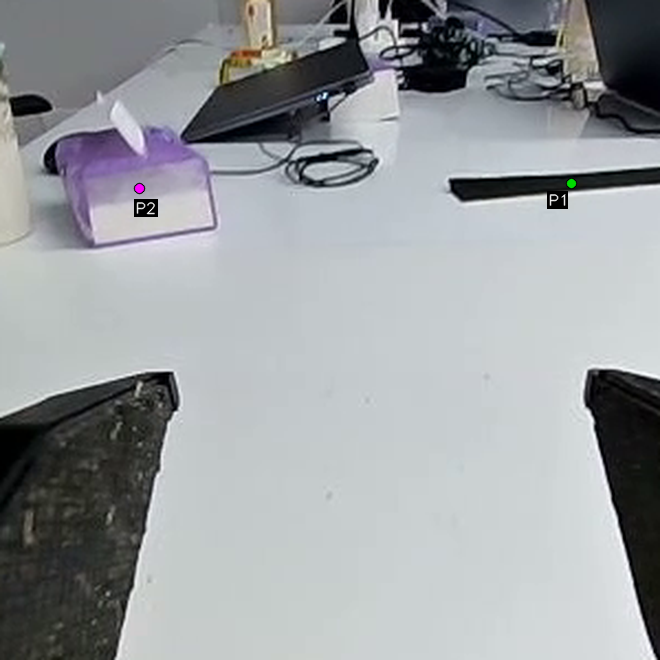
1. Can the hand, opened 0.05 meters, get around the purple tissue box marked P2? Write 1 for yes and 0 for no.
0
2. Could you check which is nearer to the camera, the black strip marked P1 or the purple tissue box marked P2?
The purple tissue box.
